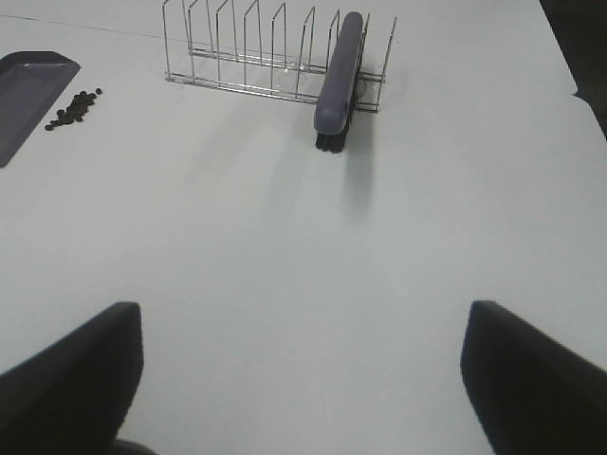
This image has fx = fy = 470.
### Give the lateral move that would center the gripper on the brush @ <339, 80>.
0.045 m right

### How far forward must the end effector still travel before its fingertips draw even with the brush @ <339, 80>?
0.401 m

### wrist cam says up or down from the tool axis for the brush @ <339, 80>?
up

